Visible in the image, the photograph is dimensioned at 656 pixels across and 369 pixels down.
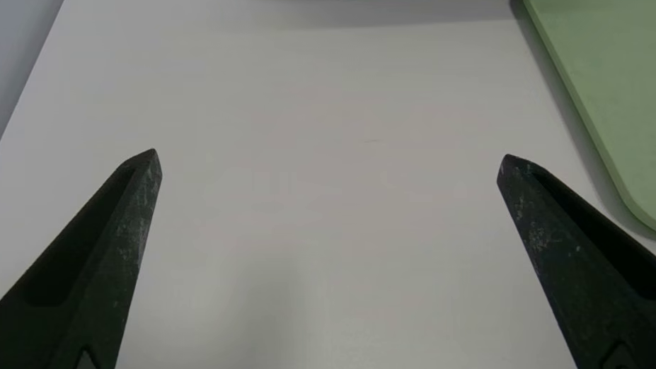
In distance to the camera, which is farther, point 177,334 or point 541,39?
point 541,39

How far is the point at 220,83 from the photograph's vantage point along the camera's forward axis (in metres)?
0.359

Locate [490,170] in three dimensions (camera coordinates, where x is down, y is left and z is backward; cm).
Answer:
(-1.0, -10.7, -31.2)

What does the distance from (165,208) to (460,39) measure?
27.3 cm

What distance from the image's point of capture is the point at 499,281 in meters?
0.268

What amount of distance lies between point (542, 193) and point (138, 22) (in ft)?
1.314

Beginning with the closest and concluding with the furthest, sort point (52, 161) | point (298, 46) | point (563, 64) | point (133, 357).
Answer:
point (133, 357) < point (52, 161) < point (563, 64) < point (298, 46)

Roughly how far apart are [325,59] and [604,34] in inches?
9.03

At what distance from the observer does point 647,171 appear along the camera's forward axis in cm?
30.9

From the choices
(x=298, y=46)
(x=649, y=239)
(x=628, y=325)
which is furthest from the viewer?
(x=298, y=46)

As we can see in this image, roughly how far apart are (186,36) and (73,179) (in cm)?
16.2

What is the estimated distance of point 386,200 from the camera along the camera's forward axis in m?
0.298

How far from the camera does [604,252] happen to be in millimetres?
91

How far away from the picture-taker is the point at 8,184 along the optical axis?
0.993 ft

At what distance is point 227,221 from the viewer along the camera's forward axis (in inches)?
11.33

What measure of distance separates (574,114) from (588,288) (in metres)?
0.291

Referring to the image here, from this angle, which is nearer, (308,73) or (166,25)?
(308,73)

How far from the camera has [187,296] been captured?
0.260m

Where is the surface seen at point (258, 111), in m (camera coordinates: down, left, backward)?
(-0.055, 0.053, -0.342)

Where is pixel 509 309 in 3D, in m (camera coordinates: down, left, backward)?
(0.069, -0.100, -0.259)

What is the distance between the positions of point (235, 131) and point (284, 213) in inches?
3.17

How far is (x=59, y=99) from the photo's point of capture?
35.0 cm

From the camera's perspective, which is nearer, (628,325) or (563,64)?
(628,325)
